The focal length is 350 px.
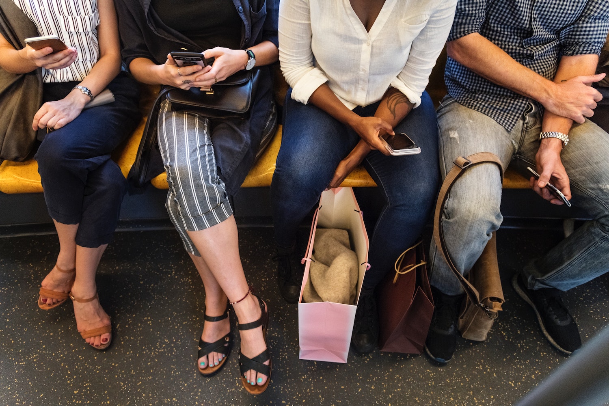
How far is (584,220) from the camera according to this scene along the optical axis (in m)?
1.75

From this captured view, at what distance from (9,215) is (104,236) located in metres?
0.67

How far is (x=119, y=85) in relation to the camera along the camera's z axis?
1484mm

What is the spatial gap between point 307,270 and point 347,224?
0.38 m

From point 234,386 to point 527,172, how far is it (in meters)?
1.37

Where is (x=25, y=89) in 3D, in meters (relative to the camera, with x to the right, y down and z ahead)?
(-1.06, -0.43, 1.33)

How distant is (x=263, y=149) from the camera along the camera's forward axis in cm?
141

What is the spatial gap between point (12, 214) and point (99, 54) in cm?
84

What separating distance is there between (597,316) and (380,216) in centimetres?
108

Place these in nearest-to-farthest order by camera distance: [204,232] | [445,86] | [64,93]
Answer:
[204,232] < [64,93] < [445,86]

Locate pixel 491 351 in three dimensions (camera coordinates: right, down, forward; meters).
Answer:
(0.73, 0.58, 1.38)

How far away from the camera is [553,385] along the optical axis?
0.34 meters

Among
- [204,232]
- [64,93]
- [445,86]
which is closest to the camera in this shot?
[204,232]

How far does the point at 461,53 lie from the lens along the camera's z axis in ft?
4.14

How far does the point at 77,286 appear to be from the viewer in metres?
1.38

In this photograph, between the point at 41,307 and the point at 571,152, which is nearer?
the point at 571,152

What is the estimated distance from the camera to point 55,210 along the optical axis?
4.11 feet

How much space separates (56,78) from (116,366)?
1.14 meters

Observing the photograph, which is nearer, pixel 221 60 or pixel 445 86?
pixel 221 60

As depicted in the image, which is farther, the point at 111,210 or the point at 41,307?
the point at 41,307

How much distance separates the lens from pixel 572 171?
1220 mm

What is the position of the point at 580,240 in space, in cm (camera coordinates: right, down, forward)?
(101, 14, 129)

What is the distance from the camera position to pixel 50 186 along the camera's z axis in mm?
1222
